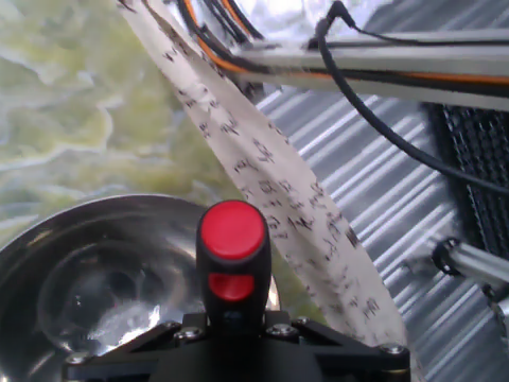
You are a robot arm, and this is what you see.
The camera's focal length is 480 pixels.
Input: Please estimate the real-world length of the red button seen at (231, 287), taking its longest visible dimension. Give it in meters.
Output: 0.012 m
